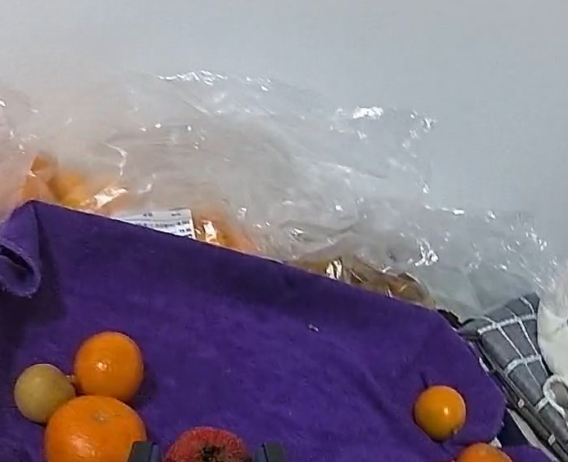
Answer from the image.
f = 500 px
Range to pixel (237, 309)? That's 33.0 cm.
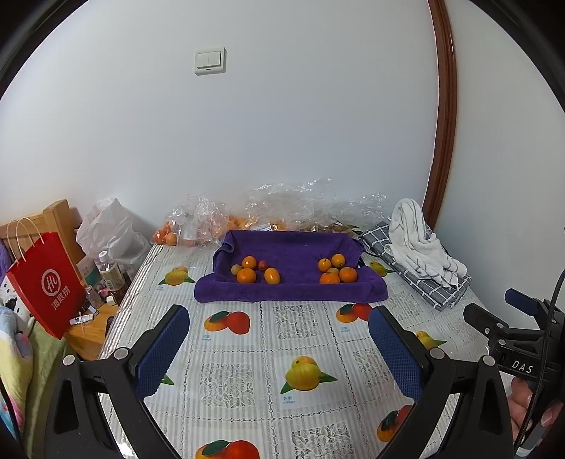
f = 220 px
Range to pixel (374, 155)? That's 61.4 cm.
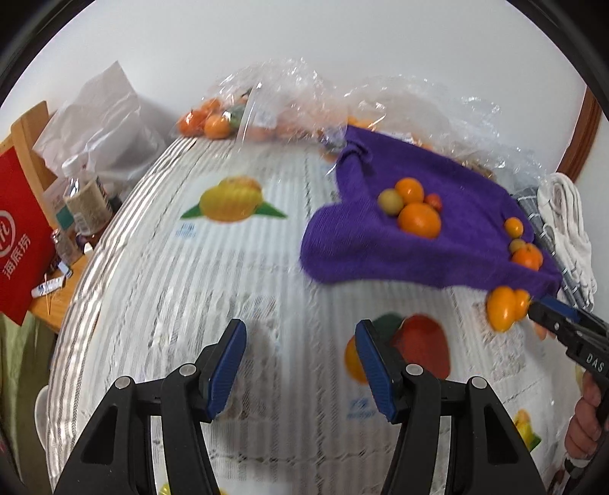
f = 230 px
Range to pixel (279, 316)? That's 13.8 cm.
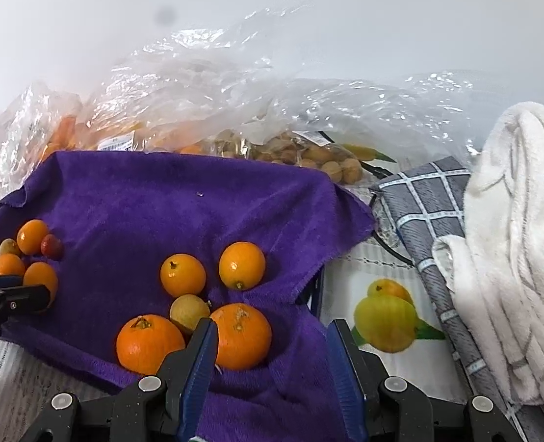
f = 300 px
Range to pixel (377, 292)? That's 22.1 cm.
